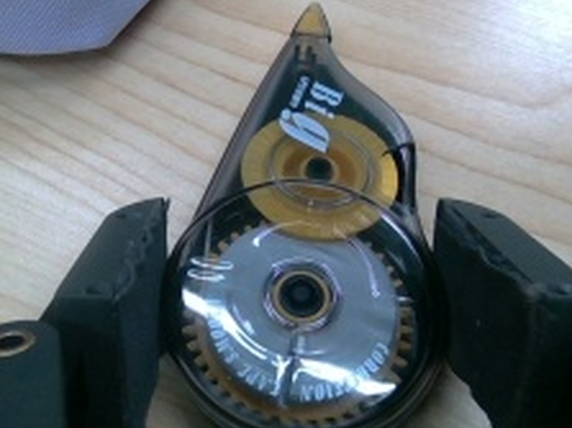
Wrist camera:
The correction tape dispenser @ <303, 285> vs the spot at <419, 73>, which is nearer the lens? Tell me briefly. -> The correction tape dispenser @ <303, 285> is closest.
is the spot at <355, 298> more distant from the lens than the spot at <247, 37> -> No.
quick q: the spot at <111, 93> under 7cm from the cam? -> No.
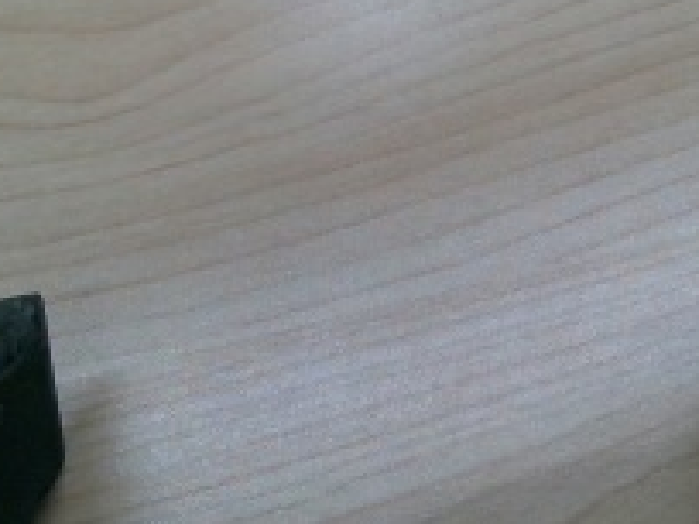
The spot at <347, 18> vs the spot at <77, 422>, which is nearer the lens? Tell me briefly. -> The spot at <77, 422> is closest.
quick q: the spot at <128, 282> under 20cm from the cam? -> Yes.
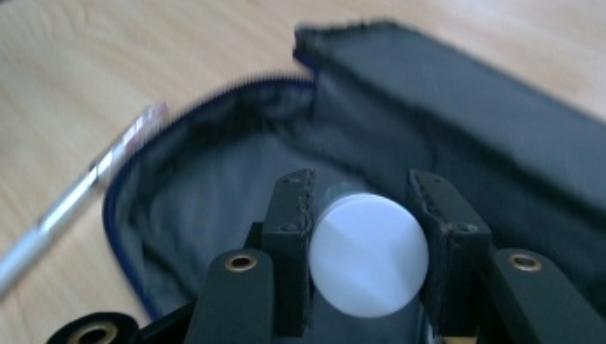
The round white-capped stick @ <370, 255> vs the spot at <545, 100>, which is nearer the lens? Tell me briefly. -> The round white-capped stick @ <370, 255> is closest.
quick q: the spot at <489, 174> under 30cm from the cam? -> Yes.
